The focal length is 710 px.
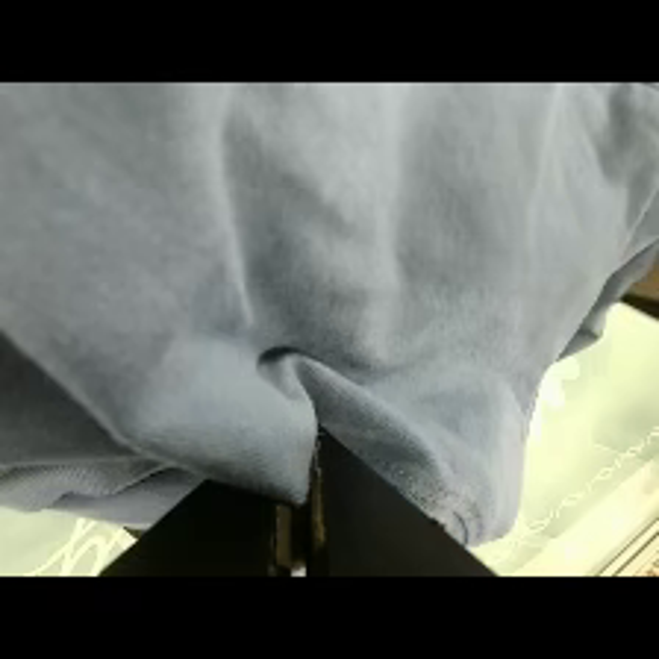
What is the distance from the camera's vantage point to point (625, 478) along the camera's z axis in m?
0.430

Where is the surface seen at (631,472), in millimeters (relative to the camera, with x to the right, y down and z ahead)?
(198, 80, 432)

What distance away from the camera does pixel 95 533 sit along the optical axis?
193 millimetres

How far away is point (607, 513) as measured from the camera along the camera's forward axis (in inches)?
16.83

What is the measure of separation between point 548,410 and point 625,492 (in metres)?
0.129

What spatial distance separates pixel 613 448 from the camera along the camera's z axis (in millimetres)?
408

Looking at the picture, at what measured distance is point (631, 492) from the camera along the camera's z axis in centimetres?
44.0

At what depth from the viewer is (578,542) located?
0.412m

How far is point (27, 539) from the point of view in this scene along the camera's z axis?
18.2cm

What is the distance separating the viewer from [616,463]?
417 millimetres

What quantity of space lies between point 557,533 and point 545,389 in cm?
10.0

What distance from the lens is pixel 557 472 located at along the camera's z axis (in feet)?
1.224

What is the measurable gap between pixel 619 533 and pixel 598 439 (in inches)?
3.66

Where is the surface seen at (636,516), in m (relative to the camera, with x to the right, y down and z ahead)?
(0.213, 0.114, 0.457)

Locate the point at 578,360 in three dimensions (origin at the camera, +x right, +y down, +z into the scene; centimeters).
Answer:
(13.6, 1.0, 35.6)
